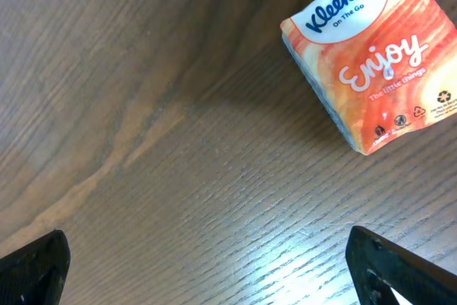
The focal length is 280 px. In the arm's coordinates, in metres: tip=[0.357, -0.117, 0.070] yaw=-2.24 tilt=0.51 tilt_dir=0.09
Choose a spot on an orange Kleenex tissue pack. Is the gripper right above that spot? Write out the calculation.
Orange Kleenex tissue pack: at (381, 52)
Going straight down, the gripper lands at: (250, 200)
Gap right in the picture ~ 0.059 m
Gap up in the picture ~ 0.074 m
Picture right, in the arm's axes = (cos(yaw), sin(yaw)) = (cos(-2.24), sin(-2.24)) = (-0.620, -0.784)
Picture up, in the arm's axes = (-sin(yaw), cos(yaw)) = (0.784, -0.620)
Move = gap right * picture right + gap up * picture up = 0.059 * (-0.620, -0.784) + 0.074 * (0.784, -0.620) = (0.021, -0.092) m
Goal = tip + move = (0.357, -0.117) + (0.021, -0.092) = (0.378, -0.209) m
Distance to move = sqrt(0.021**2 + (-0.092)**2) = 0.094 m
Lined up (within 0.02 m)? 0.094 >= 0.02, so no
